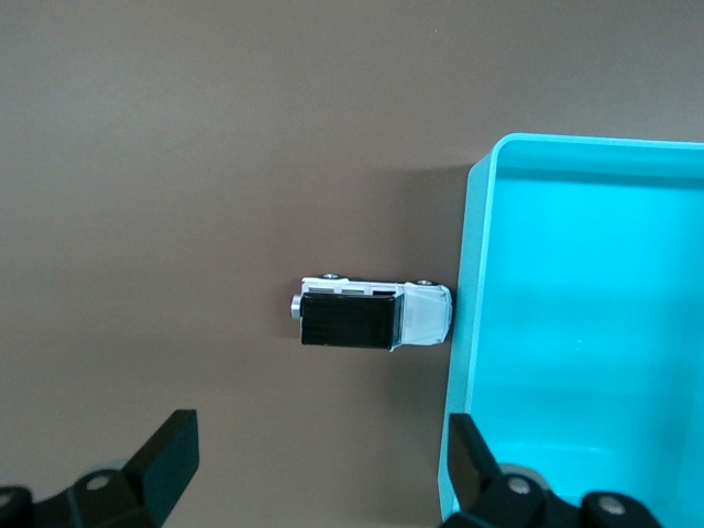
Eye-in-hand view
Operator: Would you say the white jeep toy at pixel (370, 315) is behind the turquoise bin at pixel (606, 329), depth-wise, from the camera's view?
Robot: No
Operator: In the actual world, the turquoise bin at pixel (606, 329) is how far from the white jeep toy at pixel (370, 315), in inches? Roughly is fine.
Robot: 9 inches
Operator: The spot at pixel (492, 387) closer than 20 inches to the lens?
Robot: Yes
